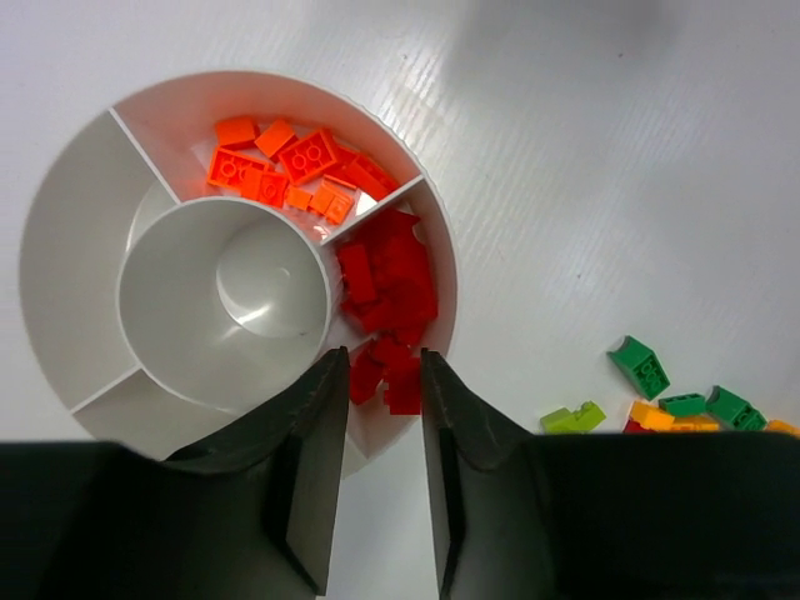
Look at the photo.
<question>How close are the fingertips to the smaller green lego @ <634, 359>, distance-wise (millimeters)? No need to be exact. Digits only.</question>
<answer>173</answer>
